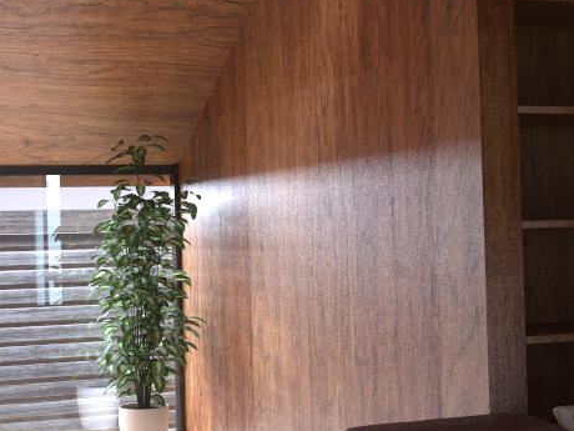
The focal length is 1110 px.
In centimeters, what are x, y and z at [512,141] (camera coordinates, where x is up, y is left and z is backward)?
(24, -73, -369)

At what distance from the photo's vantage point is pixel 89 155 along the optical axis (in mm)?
6069

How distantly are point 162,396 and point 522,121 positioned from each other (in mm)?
3091

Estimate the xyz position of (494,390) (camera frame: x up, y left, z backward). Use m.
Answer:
(-0.56, -0.67, -3.63)

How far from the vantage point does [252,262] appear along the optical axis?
539cm

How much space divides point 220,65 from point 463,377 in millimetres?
2501

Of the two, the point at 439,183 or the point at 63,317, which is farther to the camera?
the point at 63,317

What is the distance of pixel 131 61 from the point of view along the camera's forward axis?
215 inches

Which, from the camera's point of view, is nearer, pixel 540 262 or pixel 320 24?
pixel 540 262

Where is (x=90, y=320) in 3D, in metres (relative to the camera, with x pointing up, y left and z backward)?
(-0.59, 1.10, -6.15)

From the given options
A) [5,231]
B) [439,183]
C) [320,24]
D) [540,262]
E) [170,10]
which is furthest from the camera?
[5,231]

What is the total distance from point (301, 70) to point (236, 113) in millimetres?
769

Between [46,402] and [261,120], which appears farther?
[46,402]

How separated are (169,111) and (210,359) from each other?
1348mm

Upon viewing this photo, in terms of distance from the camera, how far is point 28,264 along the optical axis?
6007 millimetres

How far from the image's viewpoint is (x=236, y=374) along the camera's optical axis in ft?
18.4

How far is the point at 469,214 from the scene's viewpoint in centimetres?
371

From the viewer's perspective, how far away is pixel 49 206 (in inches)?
239

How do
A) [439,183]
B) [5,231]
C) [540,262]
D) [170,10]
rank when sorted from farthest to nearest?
[5,231], [170,10], [540,262], [439,183]

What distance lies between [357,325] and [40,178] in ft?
7.87

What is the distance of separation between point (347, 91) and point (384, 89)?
0.98 feet

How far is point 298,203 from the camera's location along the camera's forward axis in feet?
16.1

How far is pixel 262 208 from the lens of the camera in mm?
5265
